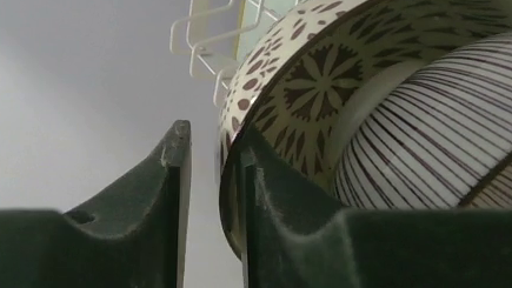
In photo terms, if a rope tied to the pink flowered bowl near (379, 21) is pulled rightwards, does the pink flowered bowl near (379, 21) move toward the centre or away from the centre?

Away from the centre.

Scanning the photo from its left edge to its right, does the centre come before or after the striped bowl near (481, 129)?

Before.

